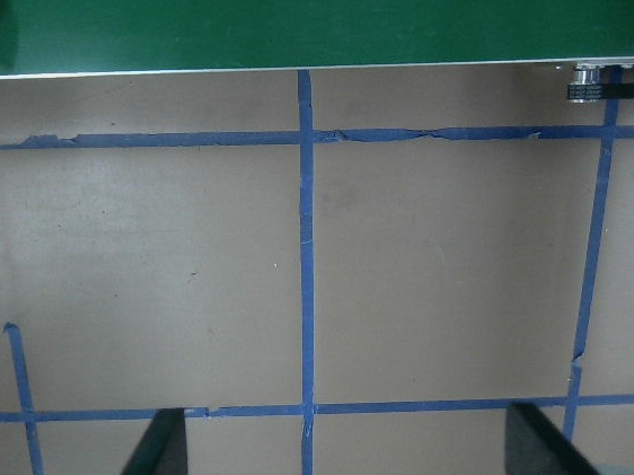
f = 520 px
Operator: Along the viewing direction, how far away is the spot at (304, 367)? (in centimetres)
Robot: 45.4 cm.
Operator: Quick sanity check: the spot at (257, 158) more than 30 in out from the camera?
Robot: No.
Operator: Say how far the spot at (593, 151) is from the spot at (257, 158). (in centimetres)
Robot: 26.5 cm.
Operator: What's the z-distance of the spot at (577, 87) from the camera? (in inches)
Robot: 14.2 in.
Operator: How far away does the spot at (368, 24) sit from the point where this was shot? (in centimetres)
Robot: 31.2 cm.
